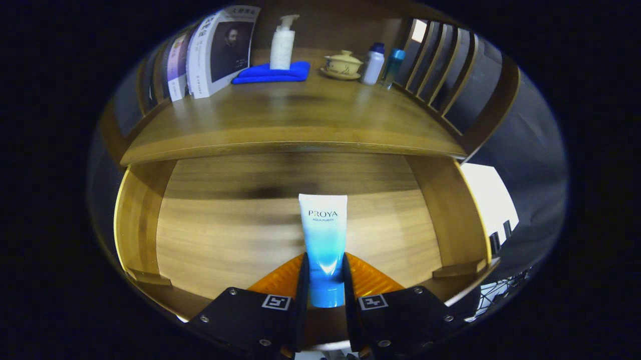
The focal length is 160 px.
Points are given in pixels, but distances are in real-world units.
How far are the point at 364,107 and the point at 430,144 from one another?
0.357ft

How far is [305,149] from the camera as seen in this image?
144 mm

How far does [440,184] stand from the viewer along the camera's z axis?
241 millimetres

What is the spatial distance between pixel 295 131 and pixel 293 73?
188 mm

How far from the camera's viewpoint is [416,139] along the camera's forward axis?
0.581ft

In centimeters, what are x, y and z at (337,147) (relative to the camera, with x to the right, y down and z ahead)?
(1.2, -4.2, 14.7)

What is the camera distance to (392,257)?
0.709ft

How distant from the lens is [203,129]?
5.19 inches

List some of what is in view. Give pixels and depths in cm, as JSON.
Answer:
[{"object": "tabletop", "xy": [280, 117], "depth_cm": 15.7}]

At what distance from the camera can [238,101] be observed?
0.171 meters

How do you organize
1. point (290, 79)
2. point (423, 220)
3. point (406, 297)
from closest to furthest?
point (406, 297) → point (290, 79) → point (423, 220)

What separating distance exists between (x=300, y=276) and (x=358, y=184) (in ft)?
0.665

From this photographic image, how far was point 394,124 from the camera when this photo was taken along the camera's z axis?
18.8 cm

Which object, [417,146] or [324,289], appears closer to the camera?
[324,289]

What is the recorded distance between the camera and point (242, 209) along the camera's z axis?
0.677 feet

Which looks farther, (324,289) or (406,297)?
(324,289)

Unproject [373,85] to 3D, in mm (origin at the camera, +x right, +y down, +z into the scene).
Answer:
(110, -261, 289)
